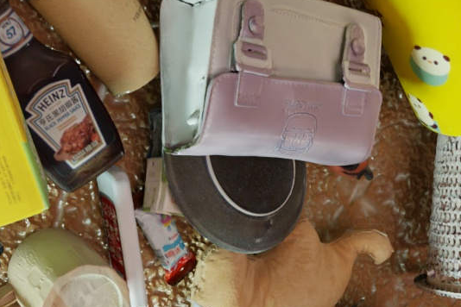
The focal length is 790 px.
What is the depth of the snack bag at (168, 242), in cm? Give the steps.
Edges: (138, 208), (175, 284)
True size ~ 8.2 cm
Size in the image = sqrt((175 - 138)**2 + (284 - 208)**2) = 85 px
Distance = focal length * true size / size in the image = 790 * 8.2 / 85 = 76.2 cm
